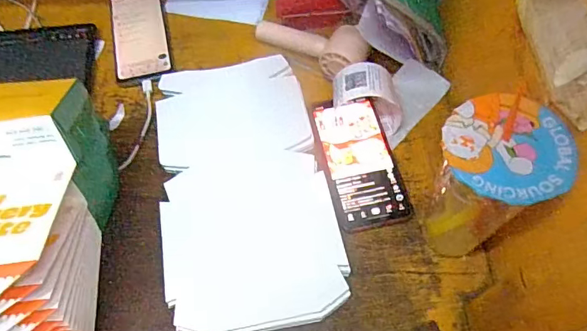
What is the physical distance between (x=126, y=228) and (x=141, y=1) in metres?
0.34

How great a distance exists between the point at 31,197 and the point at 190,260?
0.16 m

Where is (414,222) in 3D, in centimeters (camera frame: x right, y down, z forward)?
(12.7, 6.0, 48.6)

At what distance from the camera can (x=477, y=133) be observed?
33.6 cm

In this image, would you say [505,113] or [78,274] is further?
[78,274]

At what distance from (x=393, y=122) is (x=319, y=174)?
0.12 meters

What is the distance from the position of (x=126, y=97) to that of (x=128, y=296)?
251 millimetres

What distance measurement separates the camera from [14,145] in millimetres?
388

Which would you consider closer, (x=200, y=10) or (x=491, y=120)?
(x=491, y=120)

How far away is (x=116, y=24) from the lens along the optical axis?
625mm

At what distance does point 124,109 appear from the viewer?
22.51 inches

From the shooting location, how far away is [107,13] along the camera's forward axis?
2.120 ft

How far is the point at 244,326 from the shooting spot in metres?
0.44

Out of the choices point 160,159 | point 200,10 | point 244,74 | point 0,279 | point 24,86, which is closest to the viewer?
point 0,279

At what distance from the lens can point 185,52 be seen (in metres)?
0.61

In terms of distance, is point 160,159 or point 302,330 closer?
point 302,330

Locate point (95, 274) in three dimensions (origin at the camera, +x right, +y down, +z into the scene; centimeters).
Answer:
(-19.6, 10.8, 44.5)

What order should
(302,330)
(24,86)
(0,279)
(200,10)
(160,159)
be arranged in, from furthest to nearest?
(200,10), (160,159), (302,330), (24,86), (0,279)

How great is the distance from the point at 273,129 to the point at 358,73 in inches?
4.67

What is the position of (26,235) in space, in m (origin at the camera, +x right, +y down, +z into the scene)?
(-0.206, 0.054, 0.345)

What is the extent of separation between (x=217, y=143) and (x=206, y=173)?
0.137 ft

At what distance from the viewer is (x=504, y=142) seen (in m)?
0.33

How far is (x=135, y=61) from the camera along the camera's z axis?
59.5cm
